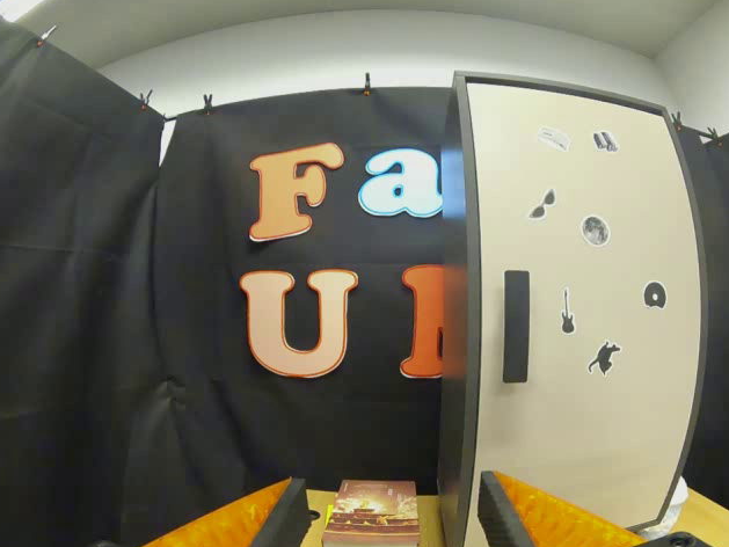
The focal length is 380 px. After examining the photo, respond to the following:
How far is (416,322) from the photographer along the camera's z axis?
939mm

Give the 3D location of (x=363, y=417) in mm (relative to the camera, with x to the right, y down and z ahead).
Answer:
(-7, 443, 935)

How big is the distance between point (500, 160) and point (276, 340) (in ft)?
2.606

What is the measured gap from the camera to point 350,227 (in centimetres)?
105.1

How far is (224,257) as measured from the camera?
1094 millimetres

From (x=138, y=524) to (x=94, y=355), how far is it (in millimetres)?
561

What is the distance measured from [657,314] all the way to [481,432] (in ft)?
1.043

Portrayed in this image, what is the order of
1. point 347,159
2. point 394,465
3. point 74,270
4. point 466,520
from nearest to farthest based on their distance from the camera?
point 466,520
point 74,270
point 394,465
point 347,159

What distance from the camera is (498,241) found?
45.5cm

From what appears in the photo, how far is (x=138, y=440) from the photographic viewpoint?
794 millimetres

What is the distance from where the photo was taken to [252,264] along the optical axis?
1065 millimetres

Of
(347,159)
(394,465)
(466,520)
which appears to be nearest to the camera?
(466,520)

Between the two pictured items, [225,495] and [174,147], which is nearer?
[225,495]

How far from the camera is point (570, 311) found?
424mm

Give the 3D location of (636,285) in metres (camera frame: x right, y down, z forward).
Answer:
(0.375, 0.007, 0.413)

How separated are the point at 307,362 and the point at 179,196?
0.763 metres

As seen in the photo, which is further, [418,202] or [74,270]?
[418,202]

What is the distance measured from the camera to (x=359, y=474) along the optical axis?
916 mm

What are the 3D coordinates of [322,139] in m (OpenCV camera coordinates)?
(-0.141, -0.502, 1.144)

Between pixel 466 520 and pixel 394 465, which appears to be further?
pixel 394 465

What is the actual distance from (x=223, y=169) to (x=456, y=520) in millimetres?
1250

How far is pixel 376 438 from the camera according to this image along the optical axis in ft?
3.023

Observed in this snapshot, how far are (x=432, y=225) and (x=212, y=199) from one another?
0.716 m
